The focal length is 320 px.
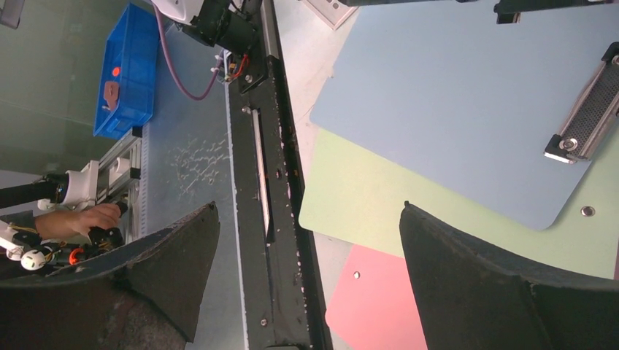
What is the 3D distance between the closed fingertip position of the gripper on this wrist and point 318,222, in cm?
25.8

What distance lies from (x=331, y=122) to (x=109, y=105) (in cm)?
62.8

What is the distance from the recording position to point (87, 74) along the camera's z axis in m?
1.43

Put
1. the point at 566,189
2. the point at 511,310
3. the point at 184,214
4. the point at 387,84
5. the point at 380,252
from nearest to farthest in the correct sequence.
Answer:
the point at 511,310 → the point at 566,189 → the point at 380,252 → the point at 387,84 → the point at 184,214

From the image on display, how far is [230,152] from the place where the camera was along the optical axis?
56.4cm

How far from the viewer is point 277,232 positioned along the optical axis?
45.6 centimetres

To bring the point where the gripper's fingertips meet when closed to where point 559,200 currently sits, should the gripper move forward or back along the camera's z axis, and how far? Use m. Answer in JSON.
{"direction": "forward", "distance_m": 0.093}

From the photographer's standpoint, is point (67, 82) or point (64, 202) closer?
point (64, 202)

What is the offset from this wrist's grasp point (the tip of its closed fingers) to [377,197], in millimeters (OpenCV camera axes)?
(75, 8, 205)

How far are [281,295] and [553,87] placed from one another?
1.246 feet

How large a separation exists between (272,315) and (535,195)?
13.51 inches

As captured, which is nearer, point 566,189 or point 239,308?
point 566,189

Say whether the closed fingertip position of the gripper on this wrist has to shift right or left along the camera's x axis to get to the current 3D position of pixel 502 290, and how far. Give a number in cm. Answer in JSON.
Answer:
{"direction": "right", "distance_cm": 4.4}

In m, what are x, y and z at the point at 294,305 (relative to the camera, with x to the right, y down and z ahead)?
(-0.023, 0.170, 0.409)

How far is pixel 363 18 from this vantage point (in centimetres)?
42.2

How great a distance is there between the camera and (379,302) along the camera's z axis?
0.33 m

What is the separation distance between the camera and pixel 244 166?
529 millimetres

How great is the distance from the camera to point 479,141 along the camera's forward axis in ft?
0.96

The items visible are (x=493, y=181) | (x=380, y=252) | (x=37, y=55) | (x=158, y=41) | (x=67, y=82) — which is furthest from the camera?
(x=67, y=82)

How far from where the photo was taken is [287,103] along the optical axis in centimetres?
50.1

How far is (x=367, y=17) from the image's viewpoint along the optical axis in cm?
41.9

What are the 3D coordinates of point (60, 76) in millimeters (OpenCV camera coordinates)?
(-1120, -441, 1384)

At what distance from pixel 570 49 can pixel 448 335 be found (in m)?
0.29

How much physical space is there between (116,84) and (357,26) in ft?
2.07

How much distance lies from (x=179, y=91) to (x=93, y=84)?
1052 millimetres

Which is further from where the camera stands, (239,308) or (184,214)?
(184,214)

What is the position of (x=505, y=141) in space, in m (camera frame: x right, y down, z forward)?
(0.172, -0.030, 0.278)
